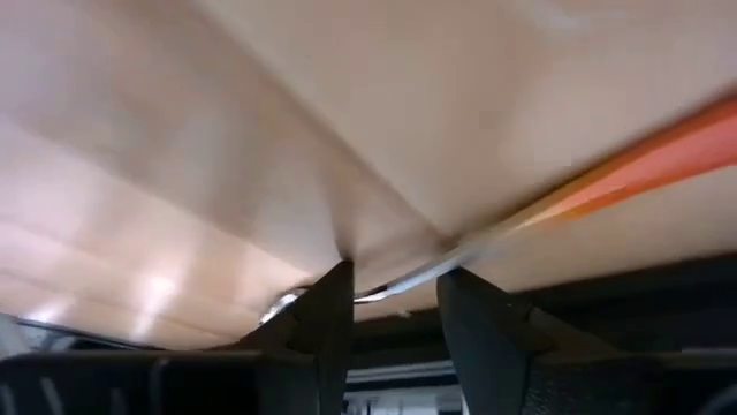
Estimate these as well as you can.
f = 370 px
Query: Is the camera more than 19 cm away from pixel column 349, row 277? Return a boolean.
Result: False
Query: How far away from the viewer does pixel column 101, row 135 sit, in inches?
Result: The depth is 2.4 in.
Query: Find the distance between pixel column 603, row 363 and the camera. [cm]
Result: It's about 4.5 cm away.
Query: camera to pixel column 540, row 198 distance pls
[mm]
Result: 71 mm, roughly.
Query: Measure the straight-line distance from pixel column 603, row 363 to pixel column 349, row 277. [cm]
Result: Approximately 5.8 cm.
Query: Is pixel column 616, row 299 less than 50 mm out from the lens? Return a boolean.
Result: False
